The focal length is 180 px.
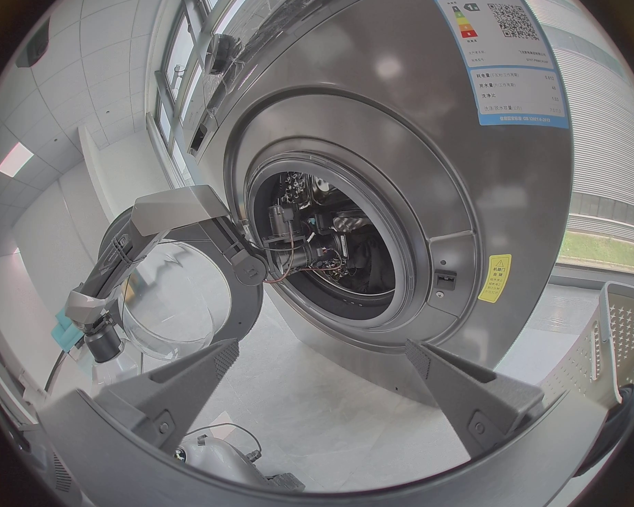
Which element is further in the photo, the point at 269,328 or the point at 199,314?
the point at 269,328

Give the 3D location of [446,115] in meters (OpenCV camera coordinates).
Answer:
(0.085, -0.090, 0.081)

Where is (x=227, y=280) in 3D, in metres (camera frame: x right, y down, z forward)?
(-0.215, 0.065, 0.401)

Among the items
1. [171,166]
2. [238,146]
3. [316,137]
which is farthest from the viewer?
[171,166]

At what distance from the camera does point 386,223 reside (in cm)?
16.6

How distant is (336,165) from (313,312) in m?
0.340

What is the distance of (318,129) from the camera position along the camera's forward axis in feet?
0.497

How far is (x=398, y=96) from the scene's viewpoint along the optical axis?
0.303 ft

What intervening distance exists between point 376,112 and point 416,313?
225 millimetres

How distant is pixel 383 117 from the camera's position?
109 millimetres

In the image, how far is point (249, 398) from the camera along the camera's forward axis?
53.0 centimetres

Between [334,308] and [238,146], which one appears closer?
[238,146]

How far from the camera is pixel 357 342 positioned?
35.8 centimetres

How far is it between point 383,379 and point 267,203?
0.514 meters

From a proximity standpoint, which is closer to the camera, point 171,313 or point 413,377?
point 413,377

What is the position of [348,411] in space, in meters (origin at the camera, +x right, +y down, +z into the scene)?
(0.093, 0.467, 0.417)

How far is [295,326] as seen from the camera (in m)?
0.584

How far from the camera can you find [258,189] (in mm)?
270

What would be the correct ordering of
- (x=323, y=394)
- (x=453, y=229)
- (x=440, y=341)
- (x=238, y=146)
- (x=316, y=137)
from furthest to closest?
(x=323, y=394), (x=238, y=146), (x=440, y=341), (x=316, y=137), (x=453, y=229)

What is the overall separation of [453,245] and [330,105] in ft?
0.531

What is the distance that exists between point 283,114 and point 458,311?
0.939 ft

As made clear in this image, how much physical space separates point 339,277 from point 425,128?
0.389 metres

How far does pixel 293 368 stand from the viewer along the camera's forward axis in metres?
0.605
